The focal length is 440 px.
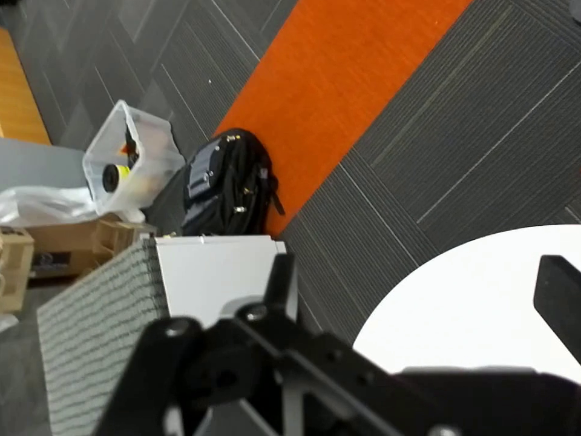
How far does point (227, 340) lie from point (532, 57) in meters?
1.250

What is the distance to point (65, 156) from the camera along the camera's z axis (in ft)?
7.582

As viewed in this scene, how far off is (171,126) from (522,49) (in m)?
1.565

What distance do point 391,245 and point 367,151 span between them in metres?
0.317

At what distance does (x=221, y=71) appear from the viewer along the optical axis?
6.310 ft

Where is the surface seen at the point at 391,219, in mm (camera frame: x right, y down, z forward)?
(316, 5, 1359)

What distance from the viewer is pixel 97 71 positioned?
8.761ft

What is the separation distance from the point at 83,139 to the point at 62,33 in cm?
80.1

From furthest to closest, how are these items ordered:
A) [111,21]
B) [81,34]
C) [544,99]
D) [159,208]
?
[81,34] > [111,21] > [159,208] > [544,99]

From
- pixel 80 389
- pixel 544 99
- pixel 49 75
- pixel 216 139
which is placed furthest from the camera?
pixel 49 75

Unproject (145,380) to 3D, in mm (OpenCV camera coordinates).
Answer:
(-29, 33, 93)

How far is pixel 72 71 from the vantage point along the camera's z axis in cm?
289.0

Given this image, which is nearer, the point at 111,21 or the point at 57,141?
the point at 111,21

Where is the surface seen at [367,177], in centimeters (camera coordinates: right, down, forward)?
(25.1, -13.1, 142.4)

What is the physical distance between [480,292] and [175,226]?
1.801 m

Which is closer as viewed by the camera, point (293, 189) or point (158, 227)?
point (293, 189)

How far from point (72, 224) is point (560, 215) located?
184.3cm

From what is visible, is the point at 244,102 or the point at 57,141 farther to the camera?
the point at 57,141

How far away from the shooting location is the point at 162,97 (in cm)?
222.2

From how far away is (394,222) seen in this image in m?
1.352

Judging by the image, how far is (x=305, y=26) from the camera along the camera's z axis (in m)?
1.618

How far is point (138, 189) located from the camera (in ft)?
6.884

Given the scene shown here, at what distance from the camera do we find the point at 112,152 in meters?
2.201
